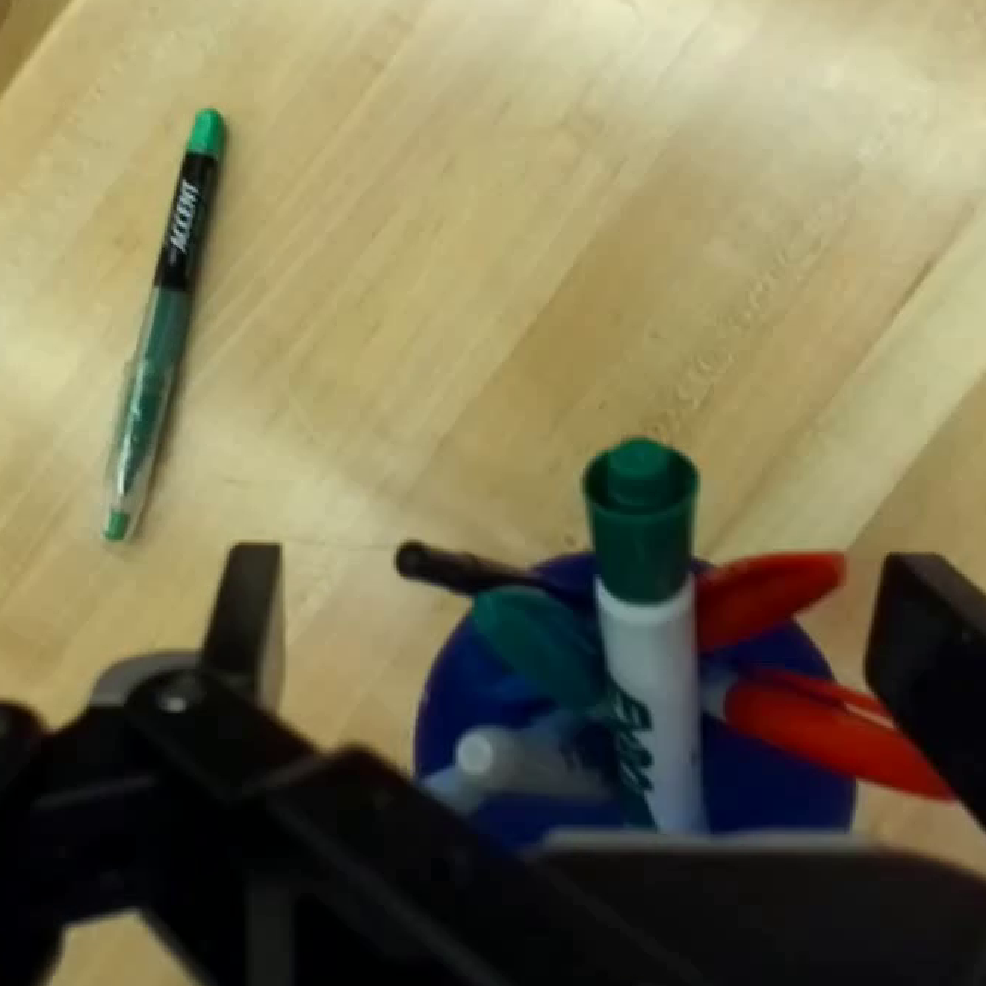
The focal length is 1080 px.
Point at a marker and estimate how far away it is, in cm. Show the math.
Location: (170, 303)
Opposite edges: (110, 539), (218, 114)
Span in pixels = √((218 − 110)² + (539 − 114)²) = 439 px
Real span ≈ 13.4 cm
Depth = focal length × real span / span in pixels = 1080 × 13.4 / 439 = 33.0 cm
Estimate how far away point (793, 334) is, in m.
0.309
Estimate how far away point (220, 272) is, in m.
0.337
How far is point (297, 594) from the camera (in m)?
0.329
